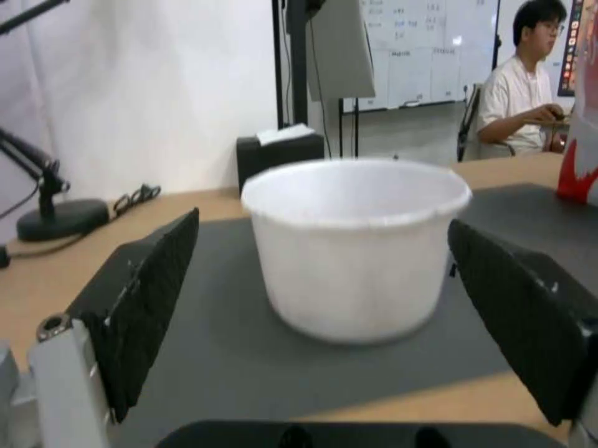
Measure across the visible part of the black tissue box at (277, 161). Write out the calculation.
Physical size ~ 18.3 cm
Edges: (237, 165), (316, 159)
Size in the image = sqrt((316 - 237)**2 + (165 - 159)**2) = 79 px
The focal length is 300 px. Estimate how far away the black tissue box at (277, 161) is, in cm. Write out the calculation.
Depth = focal length * physical size / size in the image = 300 * 18.3 / 79 = 69.5 cm
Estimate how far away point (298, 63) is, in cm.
90.9
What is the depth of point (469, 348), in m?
0.267
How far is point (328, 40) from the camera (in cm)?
179.8
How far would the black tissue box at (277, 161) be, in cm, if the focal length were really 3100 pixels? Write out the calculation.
Depth = focal length * physical size / size in the image = 3100 * 18.3 / 79 = 718.1 cm
